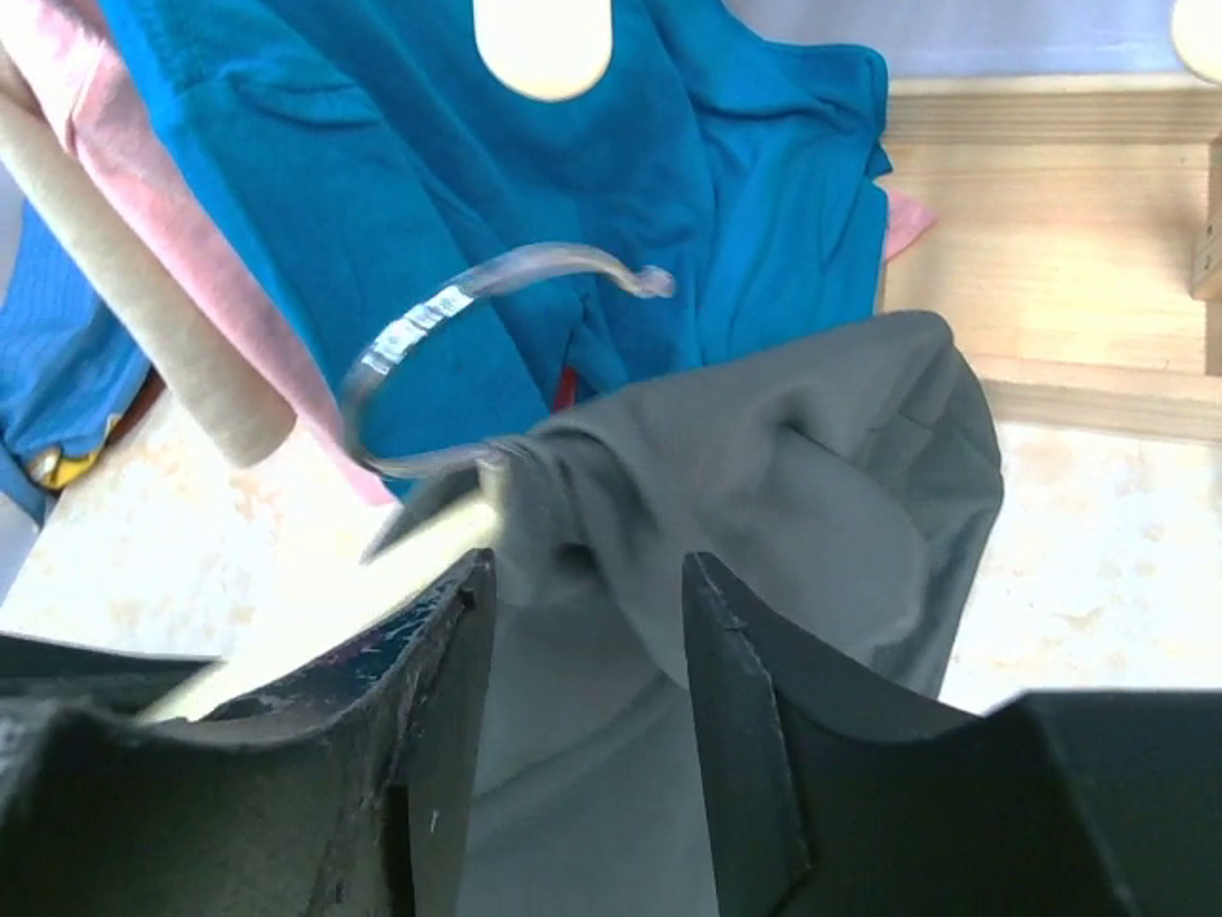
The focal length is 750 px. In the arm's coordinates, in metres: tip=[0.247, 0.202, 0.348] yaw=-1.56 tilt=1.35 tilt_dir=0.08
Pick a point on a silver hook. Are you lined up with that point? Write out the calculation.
Silver hook: pixel (401, 337)
Spot straight below the gripper: (763, 750)
Gap right in the picture ≈ -0.084 m
Gap up in the picture ≈ 0.105 m
Picture right, in the arm's axes = (cos(yaw), sin(yaw)) = (cos(-1.56), sin(-1.56)) = (0.011, -1.000)
Picture up, in the arm's axes = (-sin(yaw), cos(yaw)) = (1.000, 0.011)
Move = gap right × picture right + gap up × picture up = -0.084 × (0.011, -1.000) + 0.105 × (1.000, 0.011) = (0.104, 0.085) m
Goal = tip + move = (0.247, 0.202) + (0.104, 0.085) = (0.351, 0.287) m
Length of the move = √(0.104² + 0.085²) = 0.134 m
Lined up (within 0.02 m)? 0.134 ≥ 0.02, so no
